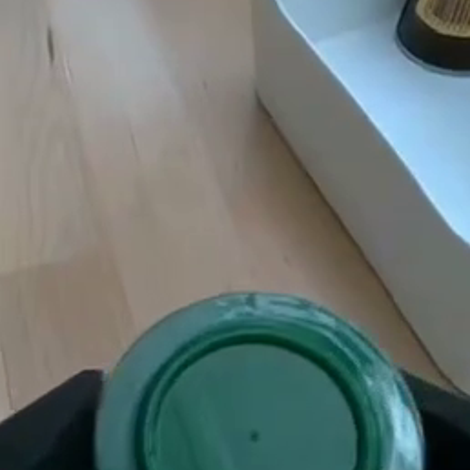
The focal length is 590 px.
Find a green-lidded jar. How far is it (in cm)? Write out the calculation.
Pixel: (259, 439)
Opposite edges: (97, 457), (423, 457)
Apparent span = 423 − 97 = 326 px
Real span ≈ 4.3 cm
Depth = focal length × real span ÷ apparent span = 590 × 4.3 ÷ 326 = 7.8 cm
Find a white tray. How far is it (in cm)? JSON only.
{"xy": [458, 163], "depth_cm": 23.1}
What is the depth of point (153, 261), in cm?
22.1
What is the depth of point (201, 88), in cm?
26.3
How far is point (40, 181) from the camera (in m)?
0.24
